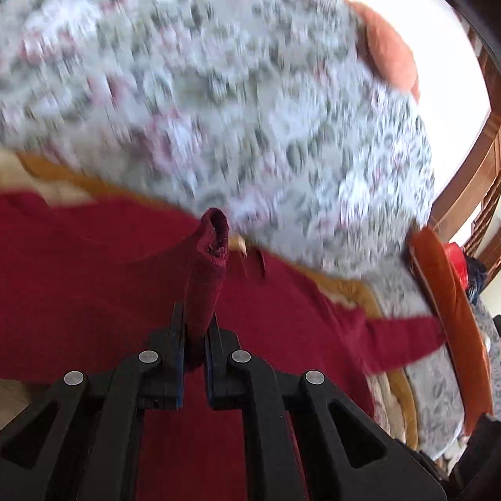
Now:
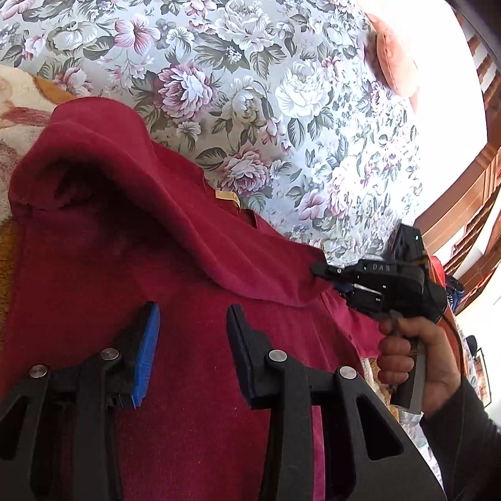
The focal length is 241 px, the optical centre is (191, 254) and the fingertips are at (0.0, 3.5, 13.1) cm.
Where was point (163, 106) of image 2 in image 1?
[155, 165]
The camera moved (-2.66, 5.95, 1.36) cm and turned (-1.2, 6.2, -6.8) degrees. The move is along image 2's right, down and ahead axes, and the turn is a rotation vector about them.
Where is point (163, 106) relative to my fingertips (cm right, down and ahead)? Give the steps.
Same point in image 1: (155, 165)
Lens distortion: too large to triangulate
Depth: about 26.7 cm
Right of the camera: about -3.7 cm
Down from the camera: about -19.1 cm
From the fingertips = (right, down, depth) - fingertips = (-3.7, -19.1, 26.7) - (0.0, 3.5, 13.1) = (-3.7, -22.6, 13.6) cm
Is that point where the fingertips would close? no
